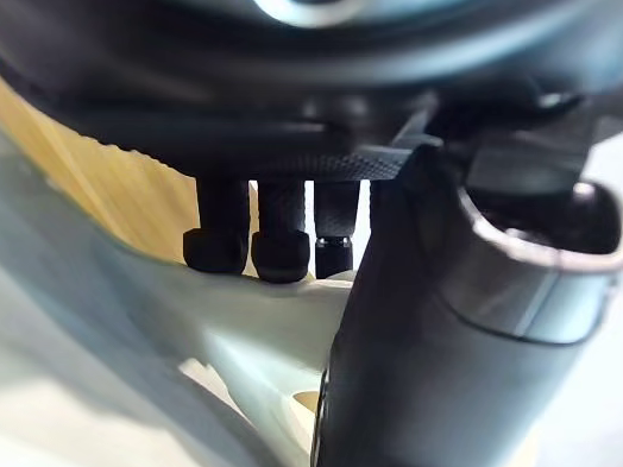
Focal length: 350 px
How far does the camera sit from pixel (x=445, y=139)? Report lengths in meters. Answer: The camera is 0.052 meters from pixel (x=445, y=139).
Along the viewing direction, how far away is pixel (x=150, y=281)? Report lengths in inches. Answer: It's roughly 4.6 inches from the lens.
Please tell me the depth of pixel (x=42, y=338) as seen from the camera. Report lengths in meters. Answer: About 0.091 meters from the camera.
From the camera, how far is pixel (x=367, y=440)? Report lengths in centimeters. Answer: 6.7 centimeters or so.
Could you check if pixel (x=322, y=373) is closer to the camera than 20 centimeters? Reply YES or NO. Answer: YES.
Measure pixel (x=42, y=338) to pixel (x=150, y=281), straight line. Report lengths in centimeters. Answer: 3.3 centimeters or so.
